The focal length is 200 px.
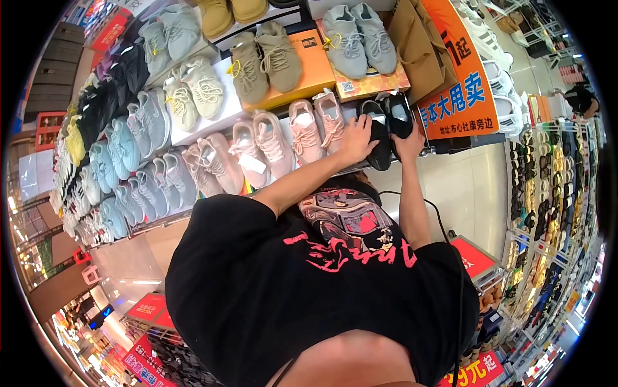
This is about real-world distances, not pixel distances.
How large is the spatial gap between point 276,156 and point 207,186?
280 millimetres

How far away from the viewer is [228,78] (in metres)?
0.507

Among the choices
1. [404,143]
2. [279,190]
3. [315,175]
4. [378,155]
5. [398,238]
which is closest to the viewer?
[398,238]

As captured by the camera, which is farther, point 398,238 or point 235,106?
point 235,106

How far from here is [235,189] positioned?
0.662 metres

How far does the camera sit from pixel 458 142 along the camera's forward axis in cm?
42.5

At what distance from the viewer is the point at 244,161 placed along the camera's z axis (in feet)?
1.965

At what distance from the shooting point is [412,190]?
18.36 inches

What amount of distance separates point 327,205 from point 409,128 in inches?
14.19

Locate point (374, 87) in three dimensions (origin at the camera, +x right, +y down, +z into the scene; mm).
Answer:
(192, -318, 512)

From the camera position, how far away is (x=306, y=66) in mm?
505

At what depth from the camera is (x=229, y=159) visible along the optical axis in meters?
0.626

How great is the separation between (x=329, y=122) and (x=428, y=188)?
1316 millimetres

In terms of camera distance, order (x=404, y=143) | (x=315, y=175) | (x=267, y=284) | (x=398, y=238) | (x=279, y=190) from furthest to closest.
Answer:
(x=404, y=143), (x=315, y=175), (x=279, y=190), (x=398, y=238), (x=267, y=284)

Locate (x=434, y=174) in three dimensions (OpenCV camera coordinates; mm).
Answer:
(1035, -153, 1407)

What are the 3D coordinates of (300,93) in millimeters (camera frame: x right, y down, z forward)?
(-30, -297, 539)

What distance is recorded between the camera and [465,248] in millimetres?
1151

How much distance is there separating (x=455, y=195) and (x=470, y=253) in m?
0.538

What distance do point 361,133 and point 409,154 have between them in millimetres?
149

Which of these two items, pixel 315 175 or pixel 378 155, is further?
pixel 378 155

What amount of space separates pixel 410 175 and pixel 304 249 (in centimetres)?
39.0

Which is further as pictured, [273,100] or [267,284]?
[273,100]

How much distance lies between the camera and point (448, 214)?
1422mm
